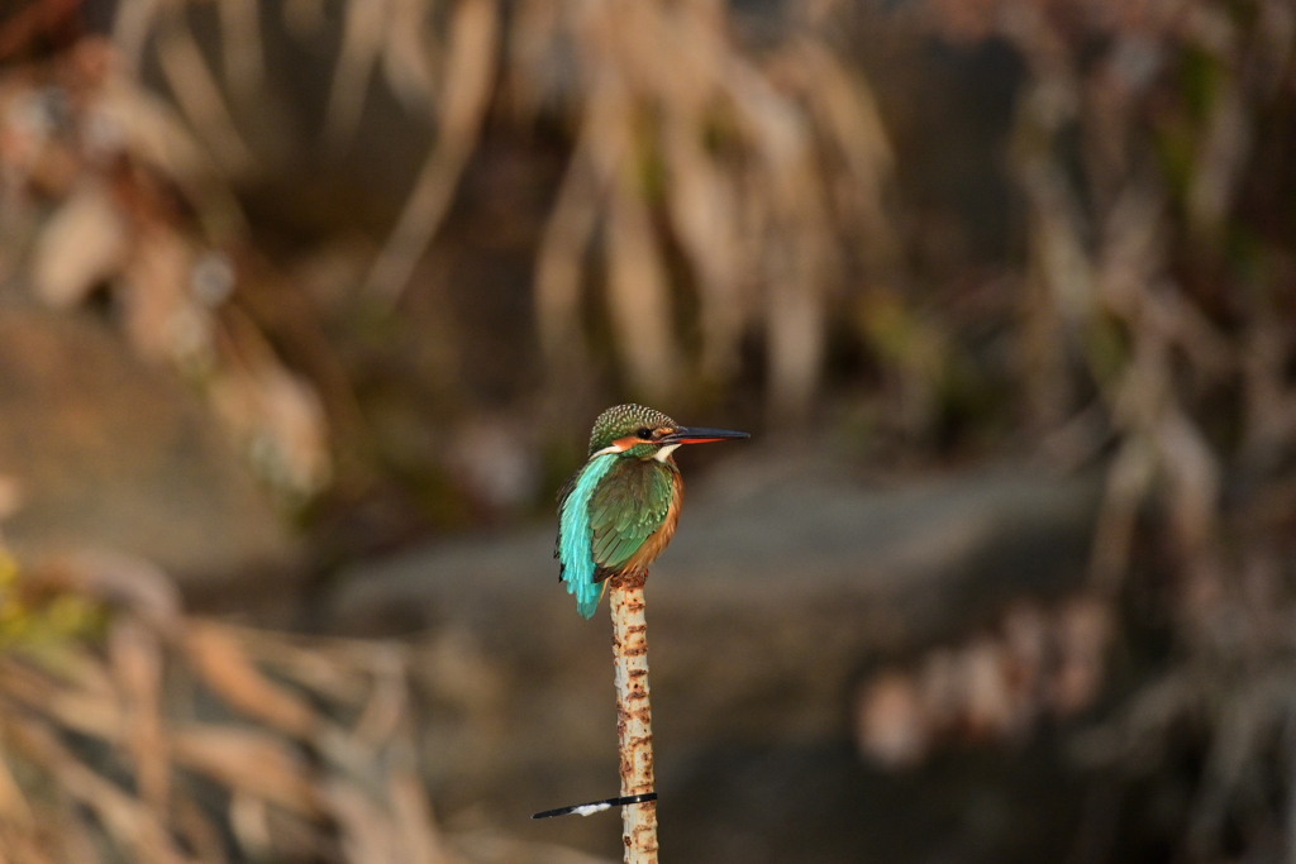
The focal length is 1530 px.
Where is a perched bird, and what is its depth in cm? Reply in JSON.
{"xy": [624, 499], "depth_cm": 86.7}
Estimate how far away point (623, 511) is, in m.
0.86
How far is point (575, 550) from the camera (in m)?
0.88
